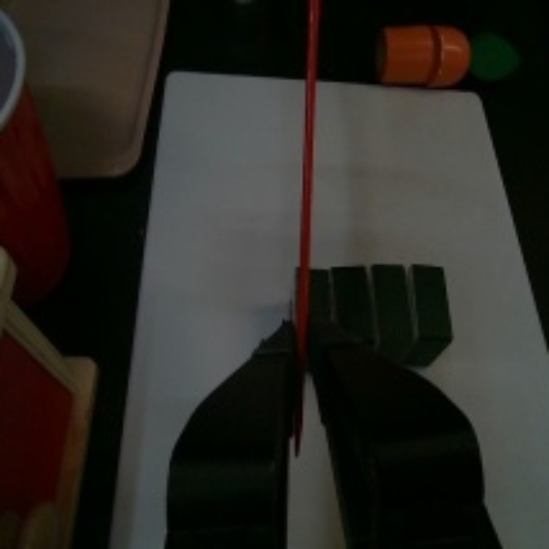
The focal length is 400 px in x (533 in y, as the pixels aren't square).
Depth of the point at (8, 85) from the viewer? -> Its depth is about 20.7 centimeters.
